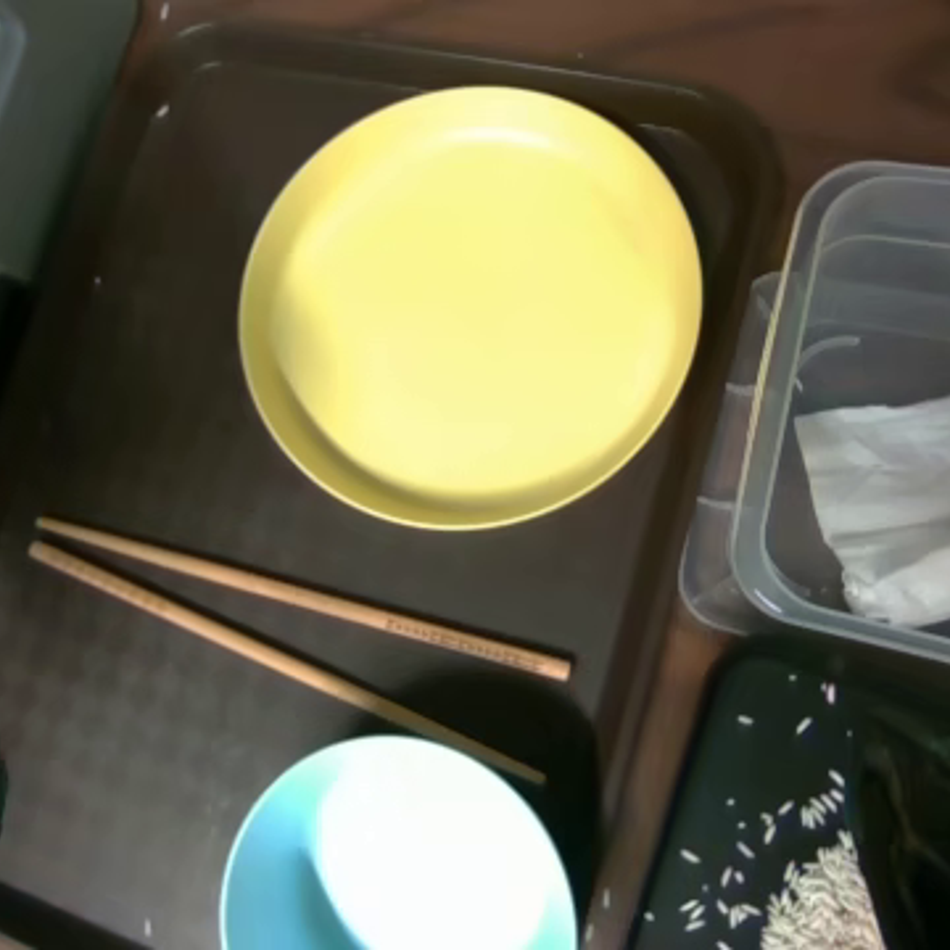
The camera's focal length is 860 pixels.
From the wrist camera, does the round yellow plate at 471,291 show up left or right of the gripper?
Easy: right.
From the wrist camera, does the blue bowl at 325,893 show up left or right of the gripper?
Easy: left.
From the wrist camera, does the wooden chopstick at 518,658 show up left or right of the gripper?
Easy: right.
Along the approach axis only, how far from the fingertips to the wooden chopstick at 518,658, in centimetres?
Close to 20.0 centimetres.
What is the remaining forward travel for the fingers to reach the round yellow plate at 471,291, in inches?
Looks like 11.4 inches.
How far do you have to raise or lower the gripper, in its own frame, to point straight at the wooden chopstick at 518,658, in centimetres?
Move the gripper 13.2 centimetres down.
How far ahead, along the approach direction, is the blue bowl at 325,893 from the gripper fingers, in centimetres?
Roughly 15.7 centimetres.
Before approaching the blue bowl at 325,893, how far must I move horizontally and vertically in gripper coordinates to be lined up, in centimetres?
You'd move 3.5 centimetres left and 21.1 centimetres down.
